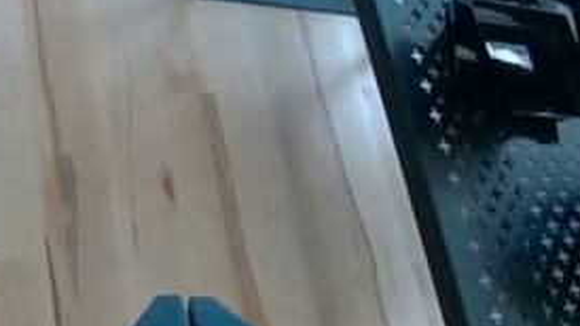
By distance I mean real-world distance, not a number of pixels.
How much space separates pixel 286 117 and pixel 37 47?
0.599 feet

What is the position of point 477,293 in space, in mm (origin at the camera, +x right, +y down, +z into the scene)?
(78, 57, 318)

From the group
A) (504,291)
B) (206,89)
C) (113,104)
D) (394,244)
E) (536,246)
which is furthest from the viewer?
(394,244)

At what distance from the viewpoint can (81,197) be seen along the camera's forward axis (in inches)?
15.48

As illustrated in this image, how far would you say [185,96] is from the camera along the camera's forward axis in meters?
0.466

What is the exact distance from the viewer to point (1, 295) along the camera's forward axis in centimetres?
34.4

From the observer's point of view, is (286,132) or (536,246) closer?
(536,246)

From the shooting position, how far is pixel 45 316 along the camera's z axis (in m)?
0.353

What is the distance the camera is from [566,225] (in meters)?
0.370

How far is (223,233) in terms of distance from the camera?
0.439 m

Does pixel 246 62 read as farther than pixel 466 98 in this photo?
Yes

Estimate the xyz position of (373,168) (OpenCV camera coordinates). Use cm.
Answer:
(5.8, 0.5, 53.5)

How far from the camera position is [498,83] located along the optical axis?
0.371m

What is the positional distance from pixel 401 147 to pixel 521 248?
0.238 feet

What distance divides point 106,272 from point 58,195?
0.053 m

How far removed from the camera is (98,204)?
0.398 meters

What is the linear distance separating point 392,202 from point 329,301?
4.07 inches
